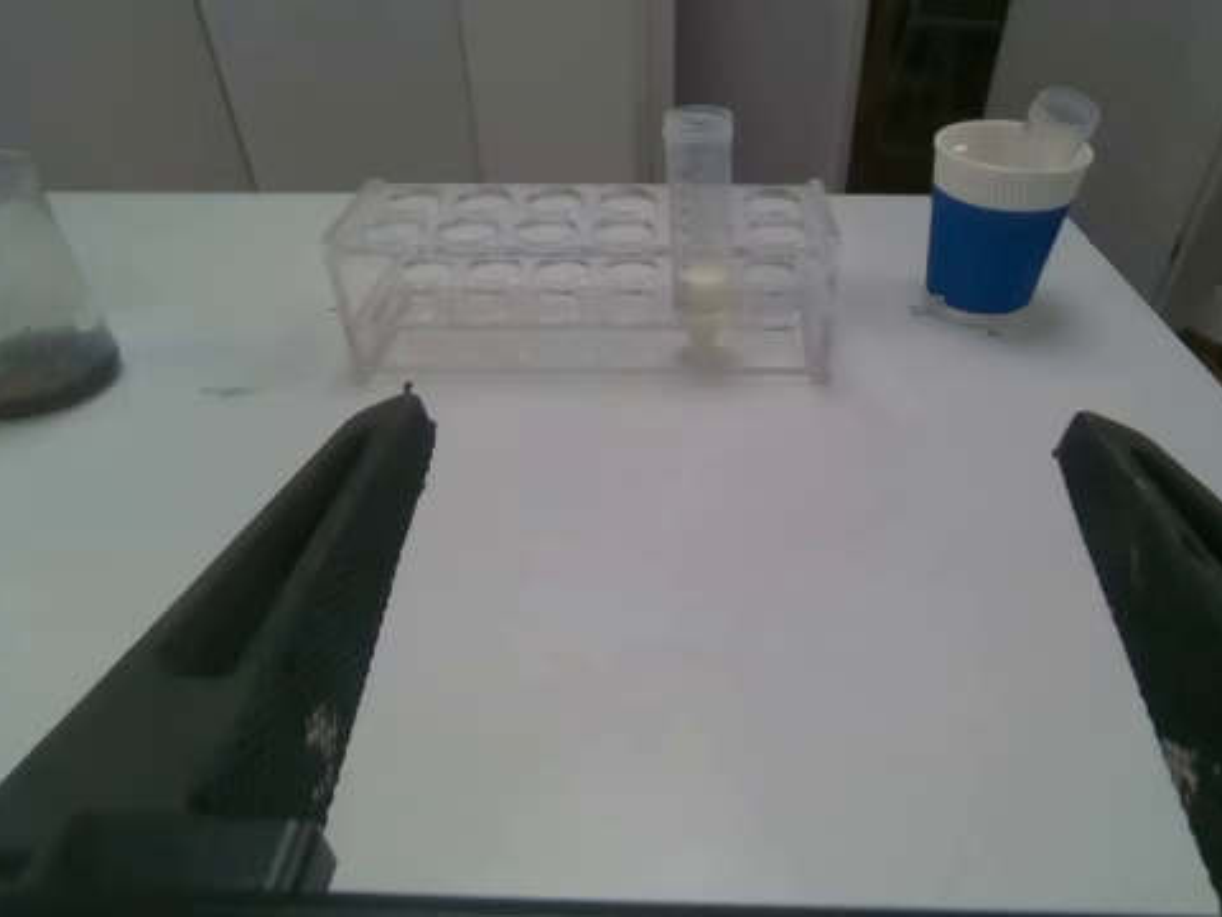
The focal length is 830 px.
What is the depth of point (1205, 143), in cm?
139.8
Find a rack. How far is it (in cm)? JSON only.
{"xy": [533, 255], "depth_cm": 38.8}
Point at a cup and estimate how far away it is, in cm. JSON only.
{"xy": [1004, 217], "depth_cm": 41.1}
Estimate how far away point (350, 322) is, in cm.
40.5
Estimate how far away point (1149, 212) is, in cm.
148.8
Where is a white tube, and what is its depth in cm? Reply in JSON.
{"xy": [701, 207], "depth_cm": 37.2}
